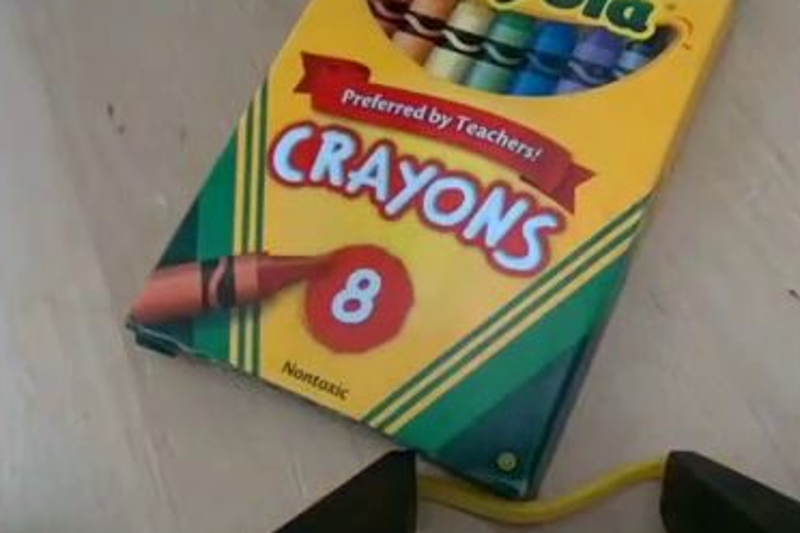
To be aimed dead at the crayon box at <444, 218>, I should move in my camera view up.
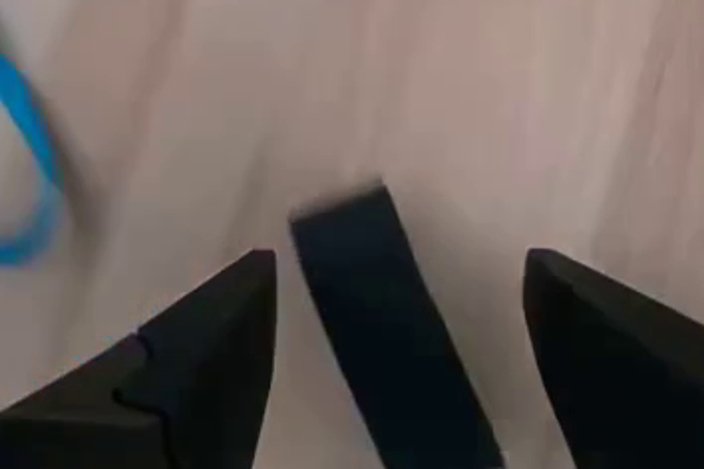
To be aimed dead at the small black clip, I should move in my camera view down.
